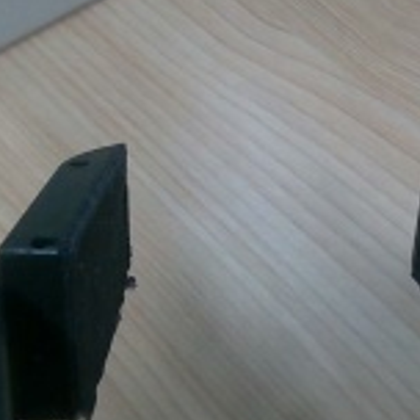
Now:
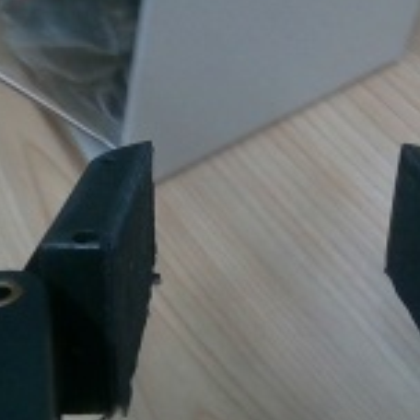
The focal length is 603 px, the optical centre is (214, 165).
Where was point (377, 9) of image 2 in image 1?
out of view
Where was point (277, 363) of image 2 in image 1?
hidden
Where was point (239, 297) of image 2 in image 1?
[28, 170]
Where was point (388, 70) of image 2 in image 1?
out of view
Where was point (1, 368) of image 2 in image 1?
on the gripper
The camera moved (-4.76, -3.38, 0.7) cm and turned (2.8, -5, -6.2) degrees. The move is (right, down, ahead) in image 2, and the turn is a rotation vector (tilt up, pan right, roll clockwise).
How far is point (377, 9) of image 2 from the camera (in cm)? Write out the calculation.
Same point in image 1: out of view, so can't triangulate
Estimated depth ≈ 20.2 cm
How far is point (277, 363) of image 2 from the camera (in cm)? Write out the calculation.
Same point in image 1: hidden, so can't triangulate
Estimated depth ≈ 16.5 cm
